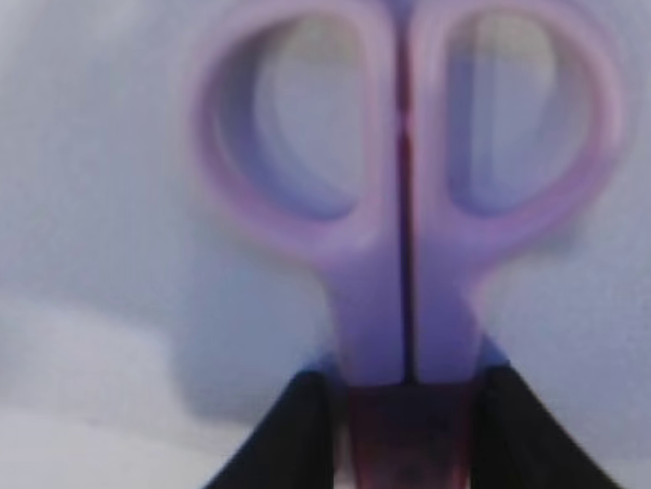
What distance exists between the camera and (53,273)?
0.372ft

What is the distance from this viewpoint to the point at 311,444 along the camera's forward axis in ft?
0.32

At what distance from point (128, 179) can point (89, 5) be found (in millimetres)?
22

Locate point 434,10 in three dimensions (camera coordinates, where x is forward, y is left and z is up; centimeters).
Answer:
(8.4, -1.2, 2.5)

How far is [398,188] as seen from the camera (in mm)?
92

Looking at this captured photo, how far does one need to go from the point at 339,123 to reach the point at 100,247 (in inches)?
1.55

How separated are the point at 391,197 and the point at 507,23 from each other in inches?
0.92

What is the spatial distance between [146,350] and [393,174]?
49 mm

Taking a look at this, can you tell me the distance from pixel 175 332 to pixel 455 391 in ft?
0.13

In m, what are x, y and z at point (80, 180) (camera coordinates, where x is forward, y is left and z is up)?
(0.107, 0.031, 0.008)

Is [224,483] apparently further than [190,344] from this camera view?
No

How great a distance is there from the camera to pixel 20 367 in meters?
0.12

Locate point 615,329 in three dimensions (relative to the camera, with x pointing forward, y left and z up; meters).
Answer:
(0.112, -0.042, -0.012)

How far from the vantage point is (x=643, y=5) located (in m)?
0.09

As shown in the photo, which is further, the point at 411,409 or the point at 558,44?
the point at 411,409

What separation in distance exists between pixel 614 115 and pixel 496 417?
0.130 feet

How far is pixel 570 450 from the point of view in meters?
0.09

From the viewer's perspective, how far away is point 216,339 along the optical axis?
0.12 metres

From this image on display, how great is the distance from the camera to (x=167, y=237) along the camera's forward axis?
0.11 meters

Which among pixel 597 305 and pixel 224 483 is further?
pixel 597 305

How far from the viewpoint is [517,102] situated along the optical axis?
0.296ft
